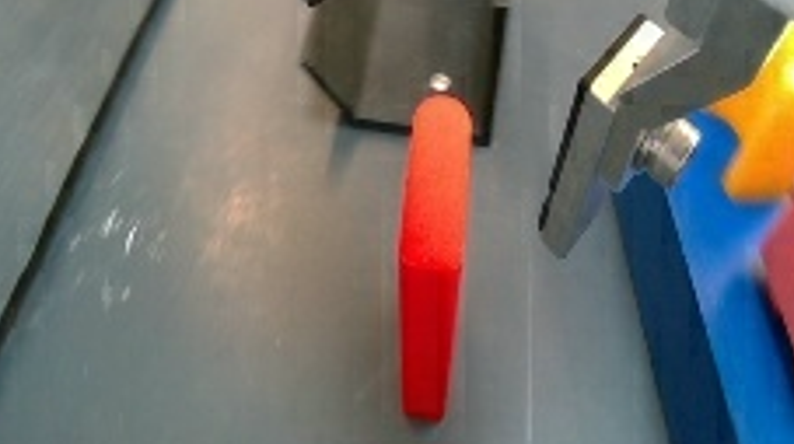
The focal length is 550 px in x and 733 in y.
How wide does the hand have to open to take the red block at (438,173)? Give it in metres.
0.019

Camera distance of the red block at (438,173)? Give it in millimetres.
177

